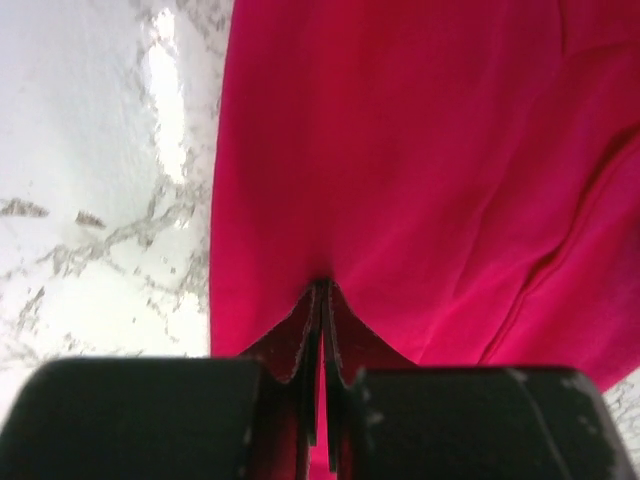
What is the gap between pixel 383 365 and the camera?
0.075 m

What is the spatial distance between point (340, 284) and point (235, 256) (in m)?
0.042

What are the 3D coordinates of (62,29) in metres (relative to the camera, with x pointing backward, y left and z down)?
(-0.101, 0.069, -0.055)

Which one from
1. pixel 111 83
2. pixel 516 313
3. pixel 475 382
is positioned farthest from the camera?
pixel 516 313

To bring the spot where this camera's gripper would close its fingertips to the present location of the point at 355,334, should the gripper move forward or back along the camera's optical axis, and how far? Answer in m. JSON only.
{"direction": "back", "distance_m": 0.056}

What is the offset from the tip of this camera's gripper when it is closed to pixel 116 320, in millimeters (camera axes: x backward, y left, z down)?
(-9, 84, 14)

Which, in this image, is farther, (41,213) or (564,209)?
(564,209)

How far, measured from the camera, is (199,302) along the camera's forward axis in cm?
16.0

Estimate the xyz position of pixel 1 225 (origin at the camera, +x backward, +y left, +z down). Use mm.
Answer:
(-129, 108, -5)

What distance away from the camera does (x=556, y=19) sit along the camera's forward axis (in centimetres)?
11.6

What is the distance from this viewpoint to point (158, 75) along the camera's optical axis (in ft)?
0.362

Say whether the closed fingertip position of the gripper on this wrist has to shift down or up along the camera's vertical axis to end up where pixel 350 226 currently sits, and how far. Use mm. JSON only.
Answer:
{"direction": "up", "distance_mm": 24}

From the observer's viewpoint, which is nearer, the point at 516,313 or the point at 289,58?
the point at 289,58

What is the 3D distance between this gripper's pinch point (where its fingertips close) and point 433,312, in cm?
5.4

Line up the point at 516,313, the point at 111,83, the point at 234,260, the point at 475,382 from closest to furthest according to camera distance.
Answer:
the point at 475,382, the point at 111,83, the point at 234,260, the point at 516,313

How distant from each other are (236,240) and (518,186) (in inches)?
4.14

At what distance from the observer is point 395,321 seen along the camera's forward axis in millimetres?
170

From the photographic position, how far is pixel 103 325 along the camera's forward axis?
15.9cm

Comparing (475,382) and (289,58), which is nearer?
(475,382)

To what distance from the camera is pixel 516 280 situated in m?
0.170

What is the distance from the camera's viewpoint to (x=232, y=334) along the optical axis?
0.544 feet

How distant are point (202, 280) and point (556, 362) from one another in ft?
0.585

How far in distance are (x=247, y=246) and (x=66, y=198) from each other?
0.061 metres

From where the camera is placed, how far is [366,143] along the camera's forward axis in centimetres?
12.8

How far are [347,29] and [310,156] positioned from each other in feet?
0.126

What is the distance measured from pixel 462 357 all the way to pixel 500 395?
172 mm

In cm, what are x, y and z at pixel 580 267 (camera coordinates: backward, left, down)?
(-17.0, -11.2, 1.1)
